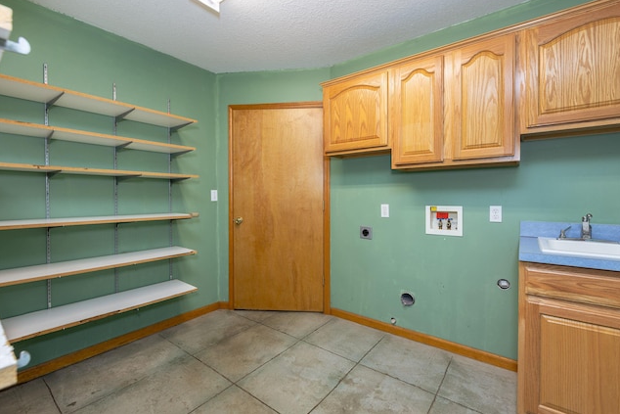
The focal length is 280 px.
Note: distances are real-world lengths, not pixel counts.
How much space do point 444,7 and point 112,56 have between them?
258cm

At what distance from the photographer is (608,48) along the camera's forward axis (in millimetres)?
1444

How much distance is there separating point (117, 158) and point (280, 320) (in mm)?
2071

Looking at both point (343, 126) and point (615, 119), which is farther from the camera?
point (343, 126)

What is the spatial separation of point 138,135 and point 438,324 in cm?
301

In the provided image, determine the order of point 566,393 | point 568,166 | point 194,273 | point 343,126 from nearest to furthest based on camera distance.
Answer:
point 566,393 → point 568,166 → point 343,126 → point 194,273

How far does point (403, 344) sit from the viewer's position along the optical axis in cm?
236

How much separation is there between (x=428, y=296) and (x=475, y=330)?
1.28 ft

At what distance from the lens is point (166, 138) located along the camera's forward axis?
264 centimetres

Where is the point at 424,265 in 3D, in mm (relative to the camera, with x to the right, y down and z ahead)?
(965, 494, 2355)

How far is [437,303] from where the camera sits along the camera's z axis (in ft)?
7.54

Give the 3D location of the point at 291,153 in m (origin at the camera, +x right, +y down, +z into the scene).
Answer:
(-0.19, -0.56, 2.94)

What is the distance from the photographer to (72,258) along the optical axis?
212 centimetres

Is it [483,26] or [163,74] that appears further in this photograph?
[163,74]

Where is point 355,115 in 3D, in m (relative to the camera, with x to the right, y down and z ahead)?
(0.37, -0.74, 2.30)

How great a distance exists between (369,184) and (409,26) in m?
1.30

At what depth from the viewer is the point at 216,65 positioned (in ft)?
9.38

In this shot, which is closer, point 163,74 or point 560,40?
point 560,40

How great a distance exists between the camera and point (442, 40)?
7.36ft

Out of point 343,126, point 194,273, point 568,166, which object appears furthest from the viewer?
point 194,273

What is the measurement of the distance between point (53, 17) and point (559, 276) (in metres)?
3.57

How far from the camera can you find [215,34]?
2.30 meters

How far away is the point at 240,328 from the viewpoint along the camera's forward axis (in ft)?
8.73
